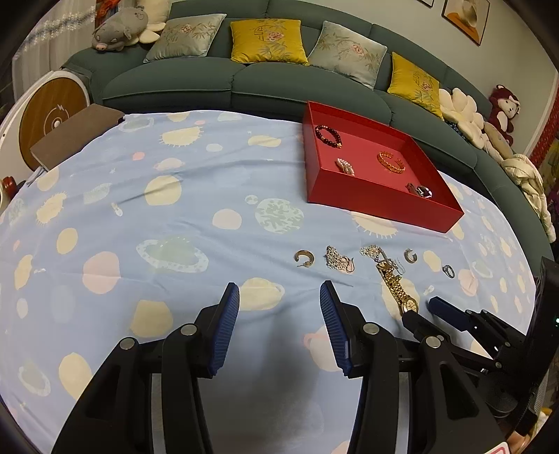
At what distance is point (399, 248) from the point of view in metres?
0.23

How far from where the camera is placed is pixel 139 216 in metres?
0.19

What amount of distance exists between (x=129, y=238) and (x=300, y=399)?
20.7 cm

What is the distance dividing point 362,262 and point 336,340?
0.14 metres

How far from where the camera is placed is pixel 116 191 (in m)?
0.20

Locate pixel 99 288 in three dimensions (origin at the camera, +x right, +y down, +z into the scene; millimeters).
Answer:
(-162, 48, 138)

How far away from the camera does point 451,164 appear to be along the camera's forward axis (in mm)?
864

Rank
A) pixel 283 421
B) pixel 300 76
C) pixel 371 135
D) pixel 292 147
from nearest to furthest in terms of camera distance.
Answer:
pixel 283 421 → pixel 292 147 → pixel 371 135 → pixel 300 76

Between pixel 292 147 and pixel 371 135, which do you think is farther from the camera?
pixel 371 135

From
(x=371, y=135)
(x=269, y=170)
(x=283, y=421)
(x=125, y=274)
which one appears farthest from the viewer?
(x=371, y=135)

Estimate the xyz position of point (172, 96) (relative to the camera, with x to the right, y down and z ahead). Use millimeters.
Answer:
(-460, -588, 697)

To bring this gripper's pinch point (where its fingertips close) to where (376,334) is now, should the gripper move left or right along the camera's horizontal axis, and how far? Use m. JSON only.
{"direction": "right", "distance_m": 0.037}

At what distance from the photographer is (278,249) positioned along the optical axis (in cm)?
20.3

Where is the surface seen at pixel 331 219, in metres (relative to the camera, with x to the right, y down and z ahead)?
(0.057, -0.017, 0.237)

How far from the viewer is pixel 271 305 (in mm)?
167

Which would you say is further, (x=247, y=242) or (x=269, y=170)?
(x=269, y=170)

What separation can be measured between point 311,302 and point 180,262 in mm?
118

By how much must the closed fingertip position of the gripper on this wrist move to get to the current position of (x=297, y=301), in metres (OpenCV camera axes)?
(0.014, 0.021, 0.043)

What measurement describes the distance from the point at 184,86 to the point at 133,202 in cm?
78.8

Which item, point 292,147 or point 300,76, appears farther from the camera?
point 300,76

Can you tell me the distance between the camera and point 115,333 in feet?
0.40

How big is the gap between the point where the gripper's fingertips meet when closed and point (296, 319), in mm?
49

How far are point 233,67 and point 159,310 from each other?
3.327 feet

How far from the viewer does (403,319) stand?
16.4 cm

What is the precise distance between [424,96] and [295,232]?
138.5cm

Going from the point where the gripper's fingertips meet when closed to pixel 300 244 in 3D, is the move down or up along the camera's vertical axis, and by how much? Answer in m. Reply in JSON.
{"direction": "up", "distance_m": 0.025}

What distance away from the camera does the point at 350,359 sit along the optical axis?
0.218 feet
